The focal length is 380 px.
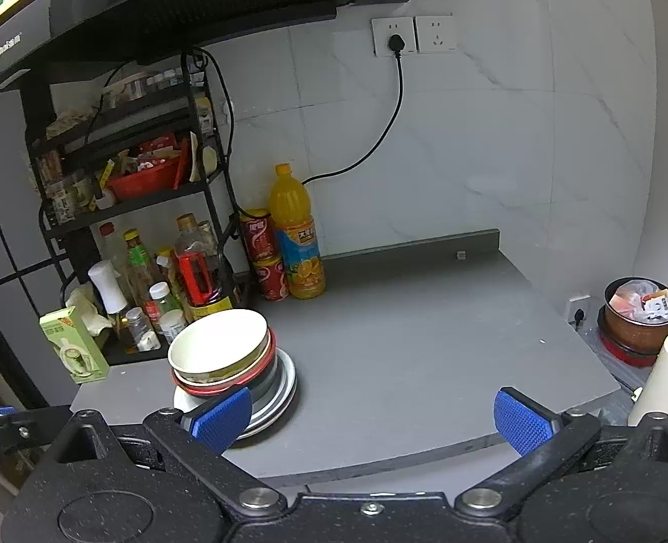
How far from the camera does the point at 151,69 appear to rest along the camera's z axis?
60.1cm

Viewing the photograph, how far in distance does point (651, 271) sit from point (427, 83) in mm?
848

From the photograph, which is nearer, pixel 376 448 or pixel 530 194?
pixel 376 448

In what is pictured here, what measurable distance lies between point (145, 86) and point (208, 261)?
0.338 metres

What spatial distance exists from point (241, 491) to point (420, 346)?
22.26 inches

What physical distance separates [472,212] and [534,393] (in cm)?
46.5

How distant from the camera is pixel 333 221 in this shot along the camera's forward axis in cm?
79.9

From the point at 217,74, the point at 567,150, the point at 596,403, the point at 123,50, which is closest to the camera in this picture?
the point at 596,403

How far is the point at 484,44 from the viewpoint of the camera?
63.1 centimetres

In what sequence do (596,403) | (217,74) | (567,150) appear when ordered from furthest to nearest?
(567,150), (217,74), (596,403)

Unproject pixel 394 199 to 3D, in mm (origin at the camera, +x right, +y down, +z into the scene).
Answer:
(127, -154, 784)

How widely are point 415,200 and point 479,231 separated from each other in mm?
177

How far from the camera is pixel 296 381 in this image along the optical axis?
0.572m

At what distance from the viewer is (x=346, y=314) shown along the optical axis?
0.710m

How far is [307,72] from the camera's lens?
0.654 m

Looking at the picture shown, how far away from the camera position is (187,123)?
2.163ft

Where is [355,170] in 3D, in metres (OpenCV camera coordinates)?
(0.041, -0.206, 0.750)

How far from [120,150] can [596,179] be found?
1.105 meters

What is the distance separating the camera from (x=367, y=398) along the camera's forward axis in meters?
0.514

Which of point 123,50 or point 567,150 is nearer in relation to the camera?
point 123,50

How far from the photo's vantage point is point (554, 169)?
0.760 metres

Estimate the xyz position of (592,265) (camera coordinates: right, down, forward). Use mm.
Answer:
(728, -29, 892)

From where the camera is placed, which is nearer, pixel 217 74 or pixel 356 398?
pixel 356 398
